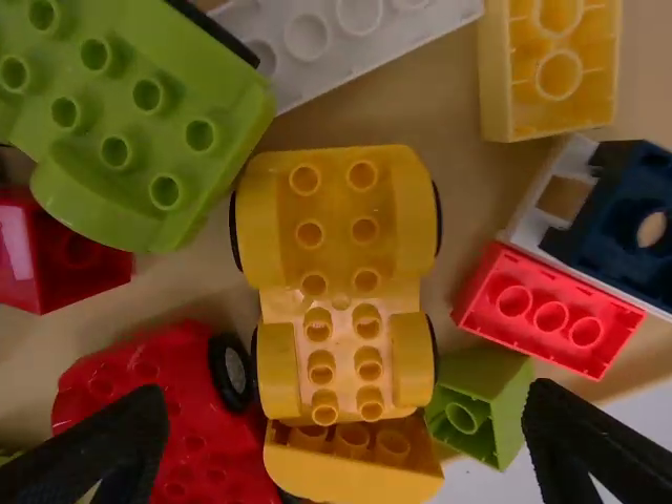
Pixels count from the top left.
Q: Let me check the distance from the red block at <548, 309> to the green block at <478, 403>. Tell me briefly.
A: Somewhere around 0.044 meters.
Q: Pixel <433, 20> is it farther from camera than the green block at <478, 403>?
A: no
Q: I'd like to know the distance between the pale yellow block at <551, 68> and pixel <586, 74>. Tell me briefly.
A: Looks like 0.009 meters.
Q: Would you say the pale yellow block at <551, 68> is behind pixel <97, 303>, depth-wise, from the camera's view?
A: no
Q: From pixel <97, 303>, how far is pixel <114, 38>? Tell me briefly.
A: Close to 0.097 meters.
